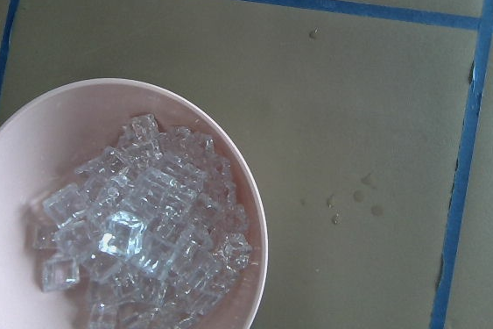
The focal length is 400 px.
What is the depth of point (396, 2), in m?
0.324
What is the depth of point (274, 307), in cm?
32.6
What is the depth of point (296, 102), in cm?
33.1
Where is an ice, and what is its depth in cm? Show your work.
Pixel: (60, 271)
Edge pixels: (58, 252), (61, 289)
Span in pixels = sqrt((61 - 58)**2 + (289 - 252)**2) = 37 px
Real span ~ 2.8 cm
Distance from the camera = focal length * real span / span in pixels = 400 * 2.8 / 37 = 30.3 cm
